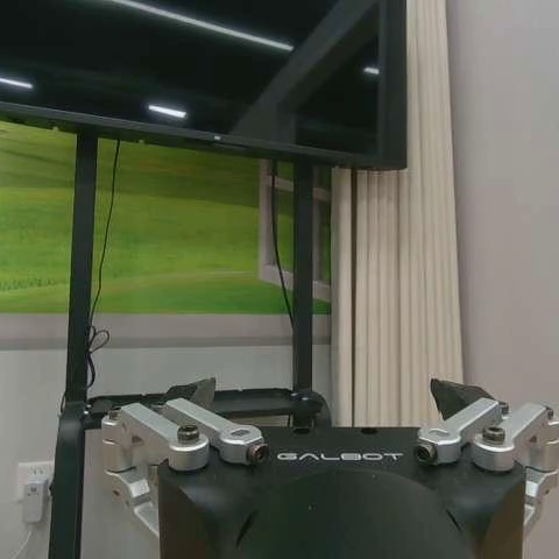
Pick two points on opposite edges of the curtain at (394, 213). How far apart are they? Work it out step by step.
Physical size ≈ 35.1 cm
Opposite edges: (332, 213), (455, 213)
Size in pixels = 455 - 332 = 123 px
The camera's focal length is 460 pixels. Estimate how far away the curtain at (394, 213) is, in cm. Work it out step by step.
Distance = focal length × physical size / size in pixels = 460 × 35.1 / 123 = 131.3 cm
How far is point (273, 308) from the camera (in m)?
1.239
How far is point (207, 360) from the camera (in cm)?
117.6
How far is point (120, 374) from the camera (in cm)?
110.8
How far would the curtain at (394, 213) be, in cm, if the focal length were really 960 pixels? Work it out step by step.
Distance = focal length × physical size / size in pixels = 960 × 35.1 / 123 = 274.0 cm
